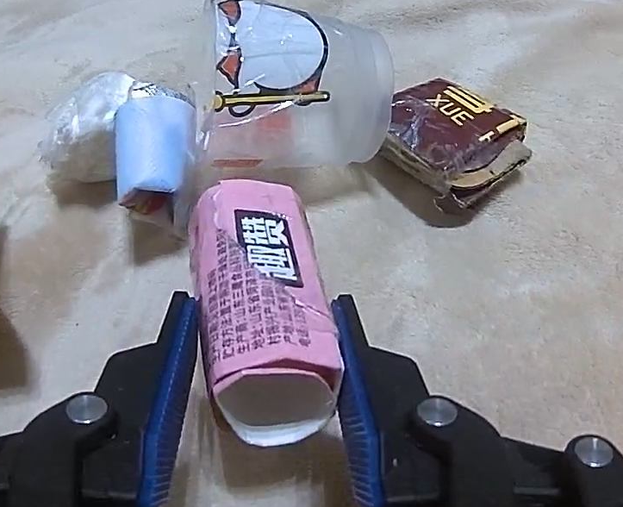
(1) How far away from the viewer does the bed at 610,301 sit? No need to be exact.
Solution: From where the picture was taken, the bed at 610,301 is about 174 millimetres away.
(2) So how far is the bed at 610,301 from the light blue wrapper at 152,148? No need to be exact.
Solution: Measured point to point, the bed at 610,301 and the light blue wrapper at 152,148 are 175 millimetres apart.
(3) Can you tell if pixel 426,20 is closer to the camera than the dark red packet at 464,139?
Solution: No
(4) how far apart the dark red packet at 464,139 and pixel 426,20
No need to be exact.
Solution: Taking depth into account, the dark red packet at 464,139 and pixel 426,20 are 121 millimetres apart.
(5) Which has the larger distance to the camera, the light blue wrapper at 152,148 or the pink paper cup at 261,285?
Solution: From the camera's viewpoint, the farther of the light blue wrapper at 152,148 and the pink paper cup at 261,285 is the light blue wrapper.
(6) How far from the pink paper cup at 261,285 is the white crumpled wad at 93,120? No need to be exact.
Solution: The real-world distance between the white crumpled wad at 93,120 and the pink paper cup at 261,285 is approximately 119 millimetres.
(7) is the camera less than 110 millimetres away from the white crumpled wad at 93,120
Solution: No
